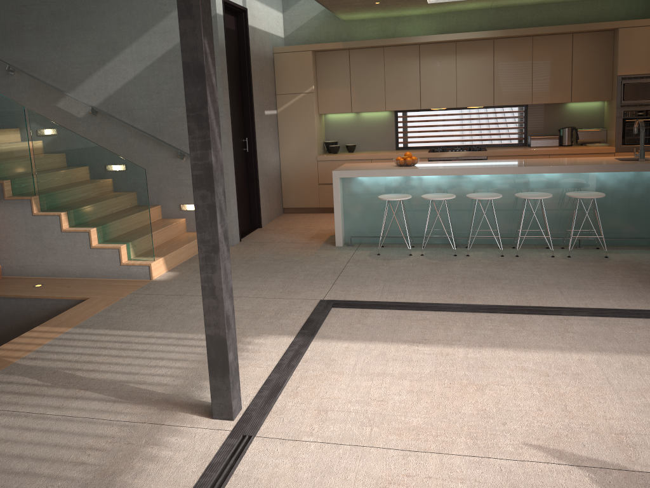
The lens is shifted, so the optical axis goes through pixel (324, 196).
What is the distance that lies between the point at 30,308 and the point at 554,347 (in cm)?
465

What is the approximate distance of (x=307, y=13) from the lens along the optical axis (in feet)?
29.3

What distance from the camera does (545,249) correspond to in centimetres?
607

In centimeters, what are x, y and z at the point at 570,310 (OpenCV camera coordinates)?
(189, 87, 431)

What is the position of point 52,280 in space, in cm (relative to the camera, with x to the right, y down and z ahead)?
(-282, 87, 581)

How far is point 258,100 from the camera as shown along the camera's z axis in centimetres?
786

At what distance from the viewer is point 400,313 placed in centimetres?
447

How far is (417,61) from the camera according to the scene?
8279 mm

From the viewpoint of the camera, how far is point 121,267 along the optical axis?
18.7ft

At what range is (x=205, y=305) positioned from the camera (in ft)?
9.59

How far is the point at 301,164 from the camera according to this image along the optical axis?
871 cm

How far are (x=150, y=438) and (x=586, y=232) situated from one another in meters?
5.06

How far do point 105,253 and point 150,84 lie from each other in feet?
7.37

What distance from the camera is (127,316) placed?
4658 millimetres

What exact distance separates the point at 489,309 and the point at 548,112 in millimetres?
4933

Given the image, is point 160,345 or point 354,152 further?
point 354,152

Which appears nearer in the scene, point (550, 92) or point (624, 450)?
point (624, 450)

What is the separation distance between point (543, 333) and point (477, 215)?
2.54 meters

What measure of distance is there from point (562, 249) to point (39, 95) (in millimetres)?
6611

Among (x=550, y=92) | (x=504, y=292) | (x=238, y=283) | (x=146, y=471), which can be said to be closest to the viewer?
(x=146, y=471)

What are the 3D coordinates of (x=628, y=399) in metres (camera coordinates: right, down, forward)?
(1.65, 1.10, 3.05)

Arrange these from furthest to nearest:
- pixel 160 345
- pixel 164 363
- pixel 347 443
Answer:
pixel 160 345
pixel 164 363
pixel 347 443

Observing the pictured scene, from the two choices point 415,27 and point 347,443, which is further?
point 415,27
